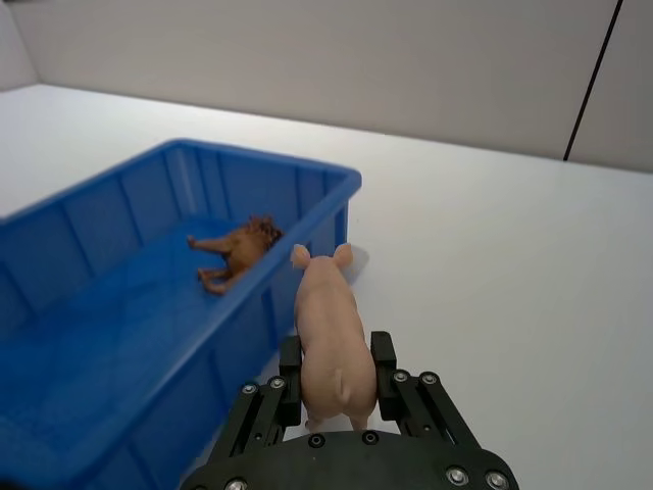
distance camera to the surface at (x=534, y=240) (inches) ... 13.6
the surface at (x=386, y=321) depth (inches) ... 10.6
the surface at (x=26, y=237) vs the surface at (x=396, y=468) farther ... surface at (x=26, y=237)
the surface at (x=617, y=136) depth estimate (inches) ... 17.4
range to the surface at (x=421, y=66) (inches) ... 19.3
